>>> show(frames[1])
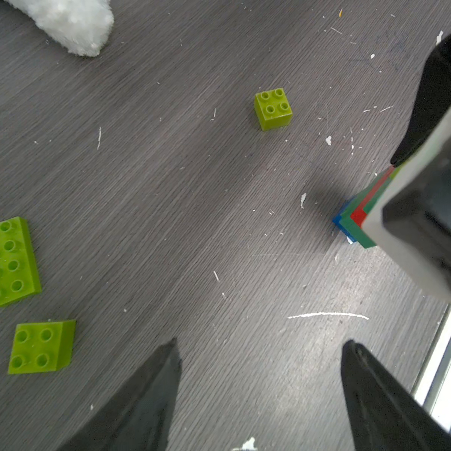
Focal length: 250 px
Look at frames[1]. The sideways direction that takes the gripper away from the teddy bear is right.
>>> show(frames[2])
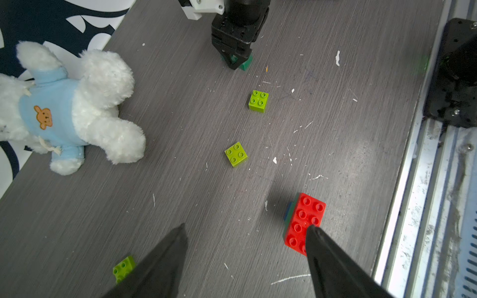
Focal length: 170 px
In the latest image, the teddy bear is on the left.
